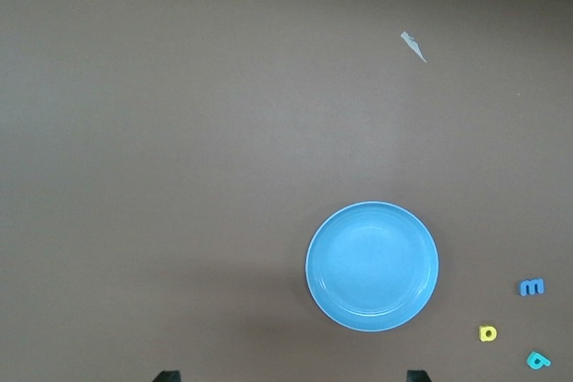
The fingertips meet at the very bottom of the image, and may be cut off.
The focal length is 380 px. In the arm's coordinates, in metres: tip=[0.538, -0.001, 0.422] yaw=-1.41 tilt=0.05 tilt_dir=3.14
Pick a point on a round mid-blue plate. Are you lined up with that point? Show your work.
Round mid-blue plate: pixel (371, 264)
Spot straight below the gripper: (314, 238)
Offset right in the picture ≈ 0.087 m
Offset up in the picture ≈ -0.045 m
Picture right, in the arm's axes = (cos(yaw), sin(yaw)) = (cos(-1.41), sin(-1.41)) = (0.160, -0.987)
Picture up, in the arm's axes = (-sin(yaw), cos(yaw)) = (0.987, 0.160)
Move = offset right × picture right + offset up × picture up = 0.087 × (0.160, -0.987) + (-0.045) × (0.987, 0.160) = (-0.030, -0.093) m
Goal = tip + move = (0.538, -0.001) + (-0.030, -0.093) = (0.508, -0.094) m
Distance to move = √((-0.030)² + (-0.093)²) = 0.098 m
Lined up (within 0.02 m)? 0.098 ≥ 0.02, so no
